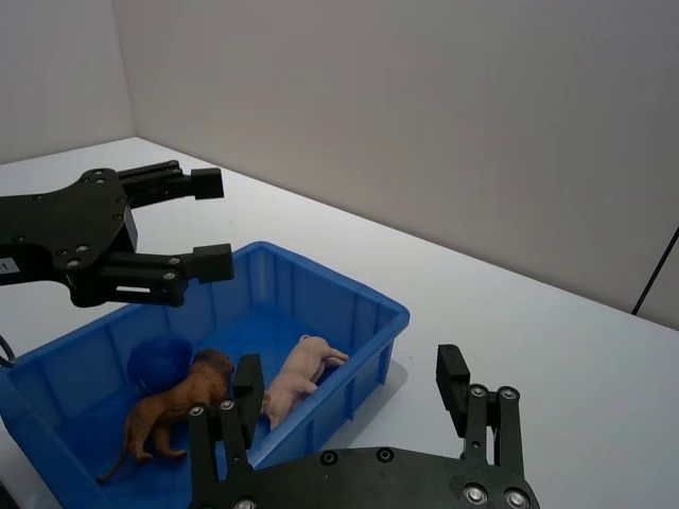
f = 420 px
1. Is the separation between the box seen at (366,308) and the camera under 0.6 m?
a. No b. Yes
b.
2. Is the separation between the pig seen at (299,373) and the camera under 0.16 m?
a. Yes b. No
b.
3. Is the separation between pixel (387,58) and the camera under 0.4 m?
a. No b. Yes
a.
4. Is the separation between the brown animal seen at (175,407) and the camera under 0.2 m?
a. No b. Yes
a.
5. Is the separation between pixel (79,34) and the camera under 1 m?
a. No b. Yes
b.
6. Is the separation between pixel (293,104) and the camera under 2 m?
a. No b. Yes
b.
